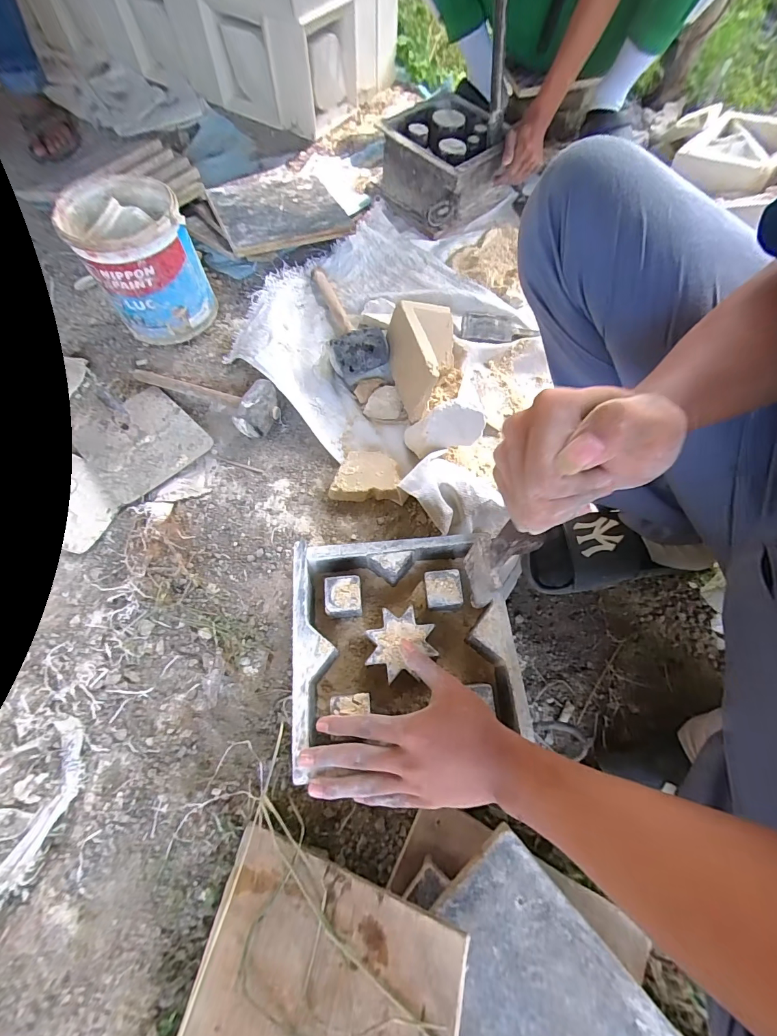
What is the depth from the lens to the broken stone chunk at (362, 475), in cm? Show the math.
Edge pixels: (328, 491), (407, 496)
Physical size across the view ≈ 12.6 cm
Size in pixels = √((407 − 328)² + (496 − 491)²) = 79 px
Focal length ≈ 390 px
Distance = focal length × physical size ÷ size in pixels = 390 × 12.6 ÷ 79 = 62.2 cm
